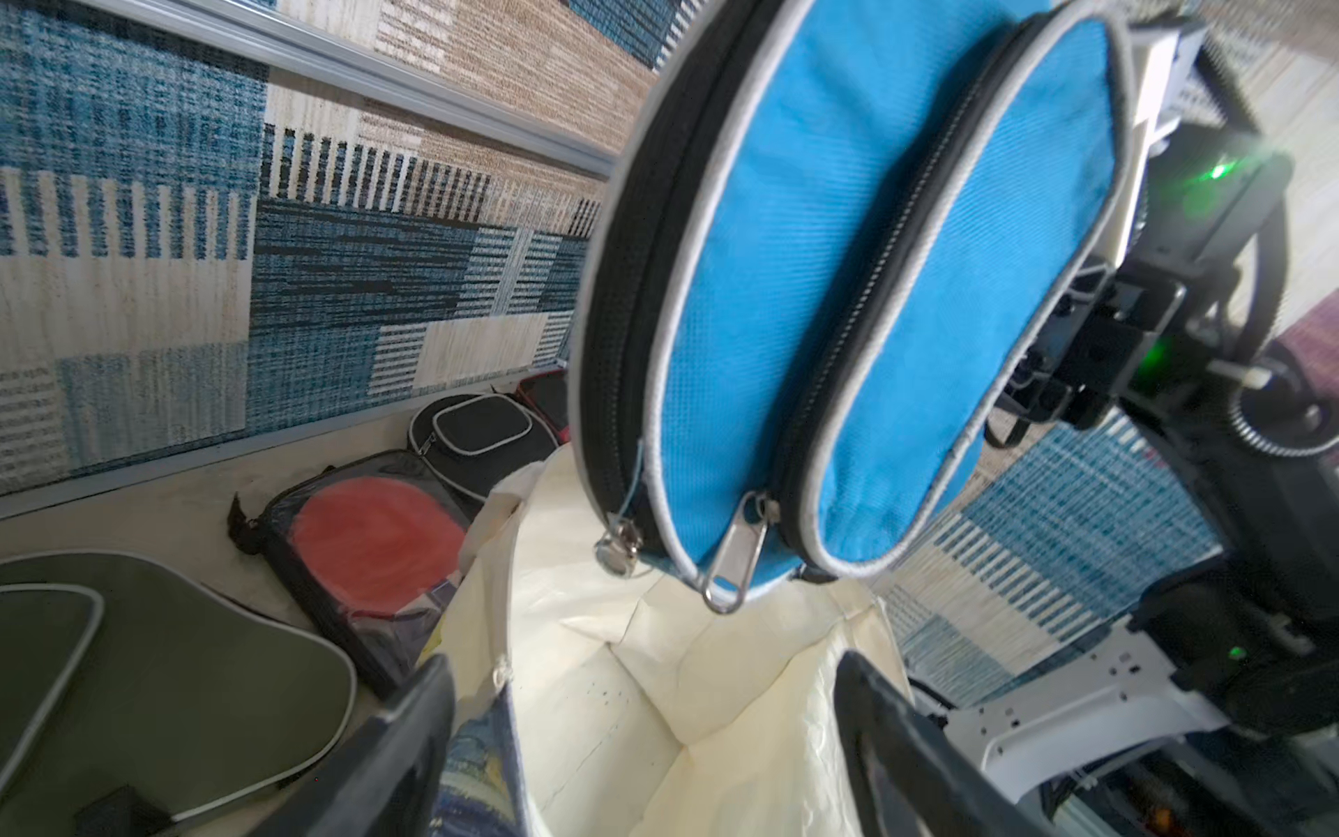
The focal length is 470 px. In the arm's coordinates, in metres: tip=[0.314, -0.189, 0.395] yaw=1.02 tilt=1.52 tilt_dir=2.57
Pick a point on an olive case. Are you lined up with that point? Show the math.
Olive case: at (145, 675)
Going straight down, the gripper lands: below the picture
Error right in the picture ≈ -0.222 m
Error up in the picture ≈ 0.141 m
Picture right, in the arm's axes = (cos(yaw), sin(yaw)) = (cos(1.02), sin(1.02)) = (0.523, 0.852)
Picture up, in the arm's axes = (-sin(yaw), cos(yaw)) = (-0.852, 0.523)
Move = error right · picture right + error up · picture up = -0.222 · (0.523, 0.852) + 0.141 · (-0.852, 0.523) = (-0.236, -0.115) m
Target = tip + move = (0.314, -0.189) + (-0.236, -0.115) = (0.078, -0.304) m
Distance to move = √((-0.236)² + (-0.115)²) = 0.263 m
Lined up (within 0.02 m)? 0.263 ≥ 0.02, so no
